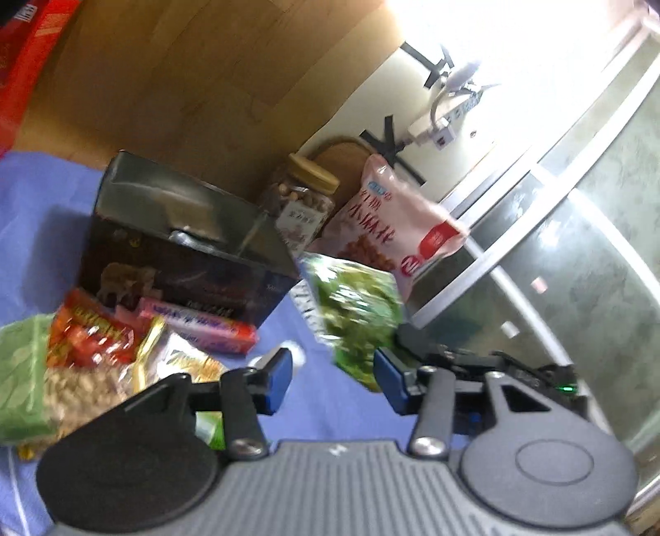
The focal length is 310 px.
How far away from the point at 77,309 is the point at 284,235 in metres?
0.308

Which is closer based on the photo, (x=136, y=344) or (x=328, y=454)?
(x=328, y=454)

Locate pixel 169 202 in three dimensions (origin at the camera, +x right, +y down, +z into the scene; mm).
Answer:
(-170, -82, 269)

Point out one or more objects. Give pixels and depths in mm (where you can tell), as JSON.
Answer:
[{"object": "blue cloth", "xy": [50, 214]}, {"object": "white power strip", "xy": [441, 124], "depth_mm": 453}, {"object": "glass door", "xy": [576, 231]}]

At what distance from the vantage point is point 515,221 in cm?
64.3

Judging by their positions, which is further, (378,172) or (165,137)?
(378,172)

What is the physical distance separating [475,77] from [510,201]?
0.332 m

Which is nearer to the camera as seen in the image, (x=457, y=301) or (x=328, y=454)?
(x=328, y=454)

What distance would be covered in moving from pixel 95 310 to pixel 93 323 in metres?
0.013

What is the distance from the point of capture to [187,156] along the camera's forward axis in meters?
0.377

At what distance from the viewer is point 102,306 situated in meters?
0.192

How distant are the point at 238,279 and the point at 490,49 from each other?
0.608 m

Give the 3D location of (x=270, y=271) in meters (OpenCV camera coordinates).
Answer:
(-0.060, -0.011, 0.272)

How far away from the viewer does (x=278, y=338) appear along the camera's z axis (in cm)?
34.1

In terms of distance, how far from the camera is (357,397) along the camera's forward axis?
36.0cm

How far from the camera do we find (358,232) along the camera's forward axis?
1.741 ft

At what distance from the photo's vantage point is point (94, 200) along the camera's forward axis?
257 mm

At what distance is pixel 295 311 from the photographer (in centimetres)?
40.5
